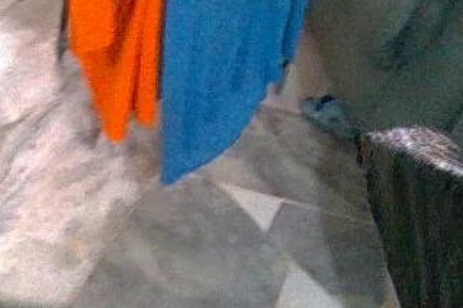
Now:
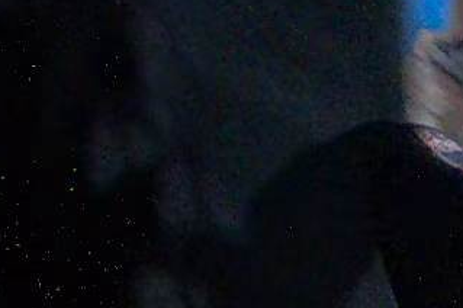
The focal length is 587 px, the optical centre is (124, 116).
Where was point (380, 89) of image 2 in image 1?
moved
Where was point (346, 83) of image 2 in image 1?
moved
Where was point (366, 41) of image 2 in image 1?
moved
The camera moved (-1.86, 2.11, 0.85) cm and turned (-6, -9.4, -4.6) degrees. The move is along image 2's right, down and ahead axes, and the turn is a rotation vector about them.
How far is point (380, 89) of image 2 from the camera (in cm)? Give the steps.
Match in image 1: it moved, so can't triangulate
Depth ≈ 10.0 cm
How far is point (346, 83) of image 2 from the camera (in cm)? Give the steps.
Match in image 1: it moved, so can't triangulate
Depth ≈ 10.1 cm
